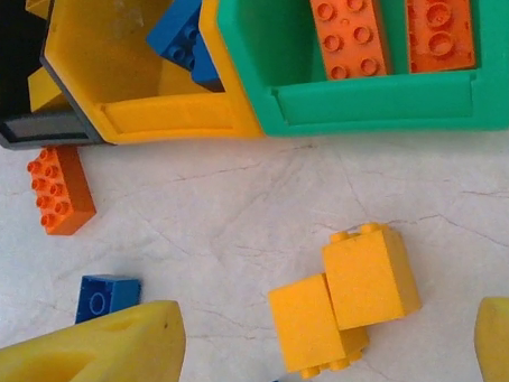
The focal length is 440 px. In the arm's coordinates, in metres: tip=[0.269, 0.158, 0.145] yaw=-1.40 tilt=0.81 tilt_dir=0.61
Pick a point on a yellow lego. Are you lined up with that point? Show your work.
Yellow lego: pixel (315, 345)
Spot straight below the gripper: (442, 291)
Error right in the picture ≈ -0.054 m
Error up in the picture ≈ -0.023 m
Picture right, in the arm's axes = (cos(yaw), sin(yaw)) = (cos(-1.40), sin(-1.40)) = (0.170, -0.985)
Picture up, in the arm's axes = (-sin(yaw), cos(yaw)) = (0.985, 0.170)
Move = error right * picture right + error up * picture up = -0.054 * (0.170, -0.985) + (-0.023) * (0.985, 0.170) = (-0.032, 0.049) m
New position = tip + move = (0.269, 0.158) + (-0.032, 0.049) = (0.237, 0.207) m
Length of the move = sqrt((-0.032)^2 + 0.049^2) = 0.059 m
Lined up (within 0.02 m)? 0.059 >= 0.02, so no
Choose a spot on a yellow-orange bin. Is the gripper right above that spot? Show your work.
Yellow-orange bin: pixel (83, 37)
Spot straight below the gripper: (442, 291)
Error right in the picture ≈ -0.184 m
Error up in the picture ≈ 0.145 m
Picture right, in the arm's axes = (cos(yaw), sin(yaw)) = (cos(-1.40), sin(-1.40)) = (0.170, -0.985)
Picture up, in the arm's axes = (-sin(yaw), cos(yaw)) = (0.985, 0.170)
Move = error right * picture right + error up * picture up = -0.184 * (0.170, -0.985) + 0.145 * (0.985, 0.170) = (0.112, 0.206) m
New position = tip + move = (0.269, 0.158) + (0.112, 0.206) = (0.381, 0.364) m
Length of the move = sqrt(0.112^2 + 0.206^2) = 0.234 m
Lined up (within 0.02 m)? 0.234 >= 0.02, so no
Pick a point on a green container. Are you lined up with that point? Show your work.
Green container: pixel (267, 28)
Spot straight below the gripper: (442, 291)
Error right in the picture ≈ -0.065 m
Error up in the picture ≈ 0.126 m
Picture right, in the arm's axes = (cos(yaw), sin(yaw)) = (cos(-1.40), sin(-1.40)) = (0.170, -0.985)
Picture up, in the arm's axes = (-sin(yaw), cos(yaw)) = (0.985, 0.170)
Move = error right * picture right + error up * picture up = -0.065 * (0.170, -0.985) + 0.126 * (0.985, 0.170) = (0.113, 0.085) m
New position = tip + move = (0.269, 0.158) + (0.113, 0.085) = (0.382, 0.243) m
Length of the move = sqrt(0.113^2 + 0.085^2) = 0.141 m
Lined up (within 0.02 m)? 0.141 >= 0.02, so no
